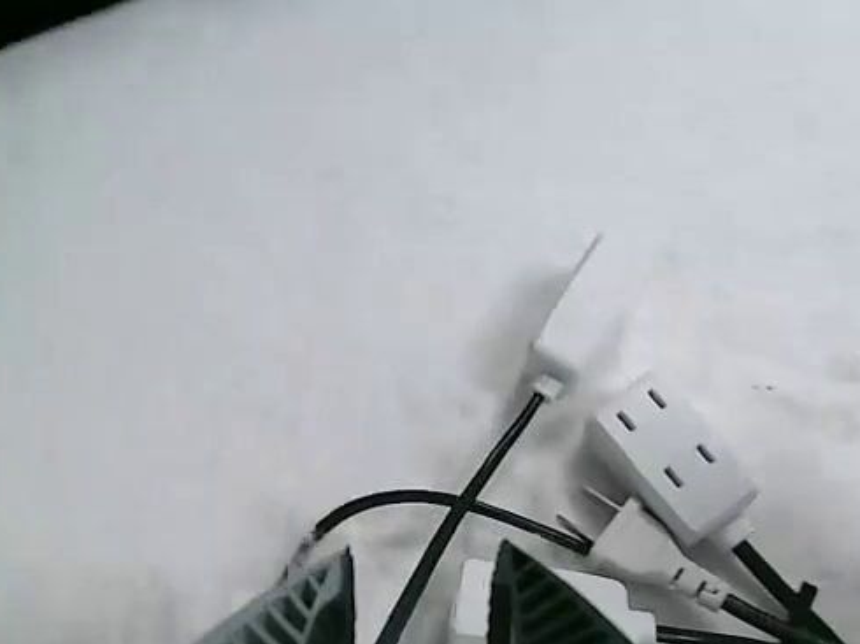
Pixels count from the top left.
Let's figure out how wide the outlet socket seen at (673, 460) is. about 26 mm
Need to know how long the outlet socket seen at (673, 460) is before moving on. about 44 mm
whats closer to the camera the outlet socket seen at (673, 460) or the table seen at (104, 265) the outlet socket
